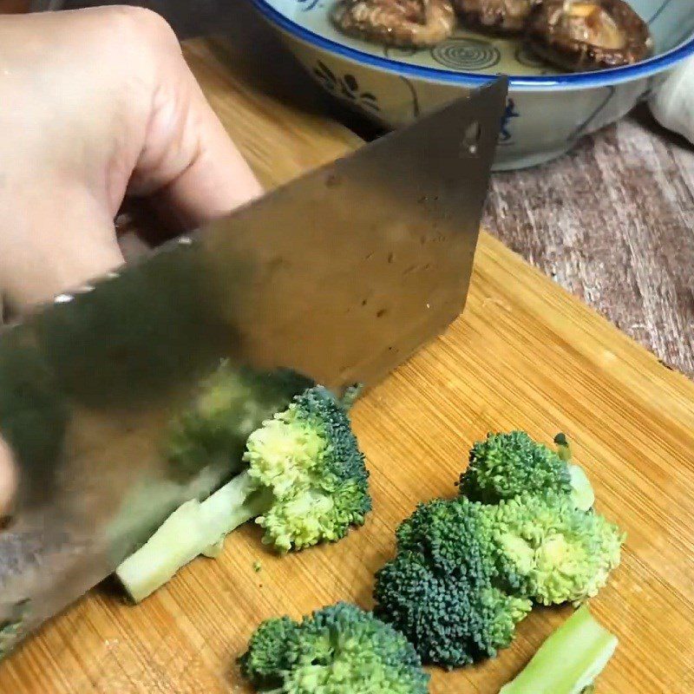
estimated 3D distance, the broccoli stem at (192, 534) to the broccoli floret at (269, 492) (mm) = 27
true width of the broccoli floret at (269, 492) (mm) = 36
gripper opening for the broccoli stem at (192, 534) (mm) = 17
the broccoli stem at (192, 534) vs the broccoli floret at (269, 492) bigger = broccoli floret
